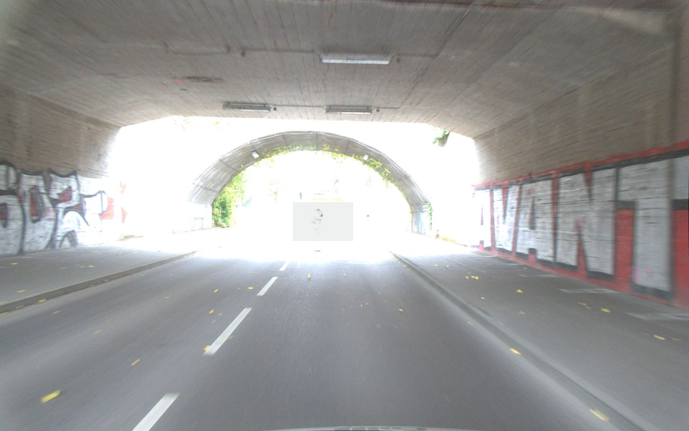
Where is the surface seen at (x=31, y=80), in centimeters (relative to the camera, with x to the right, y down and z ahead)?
(-796, -312, 1448)

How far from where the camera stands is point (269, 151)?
37289 millimetres

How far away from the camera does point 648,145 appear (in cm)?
1055

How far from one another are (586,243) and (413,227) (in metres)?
27.5

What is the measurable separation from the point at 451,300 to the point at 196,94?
36.4 feet

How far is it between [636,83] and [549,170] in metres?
4.56

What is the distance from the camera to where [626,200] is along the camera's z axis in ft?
36.9

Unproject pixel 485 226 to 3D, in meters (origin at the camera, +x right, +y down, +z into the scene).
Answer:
(5.05, 0.53, 21.61)

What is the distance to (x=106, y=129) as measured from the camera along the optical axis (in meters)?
21.1

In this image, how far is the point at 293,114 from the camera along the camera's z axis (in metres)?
21.6

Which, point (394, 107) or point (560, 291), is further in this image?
point (394, 107)

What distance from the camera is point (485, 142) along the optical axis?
72.4 feet

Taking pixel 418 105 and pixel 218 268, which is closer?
pixel 218 268

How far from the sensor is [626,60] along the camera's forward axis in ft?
36.6

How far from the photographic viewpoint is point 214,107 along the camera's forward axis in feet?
66.8

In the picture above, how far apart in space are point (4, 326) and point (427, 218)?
26.4 metres

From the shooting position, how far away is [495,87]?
15463 mm

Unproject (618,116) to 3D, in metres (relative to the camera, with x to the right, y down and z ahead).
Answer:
(5.41, -1.83, 11.67)

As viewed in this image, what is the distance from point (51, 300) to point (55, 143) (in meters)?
8.95

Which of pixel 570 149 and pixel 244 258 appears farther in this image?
pixel 244 258

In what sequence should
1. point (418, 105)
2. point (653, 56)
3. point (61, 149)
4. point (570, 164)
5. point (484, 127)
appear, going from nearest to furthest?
1. point (653, 56)
2. point (570, 164)
3. point (61, 149)
4. point (418, 105)
5. point (484, 127)

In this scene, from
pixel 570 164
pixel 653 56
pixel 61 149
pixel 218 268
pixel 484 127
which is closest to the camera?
pixel 653 56

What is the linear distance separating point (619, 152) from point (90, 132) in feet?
53.8
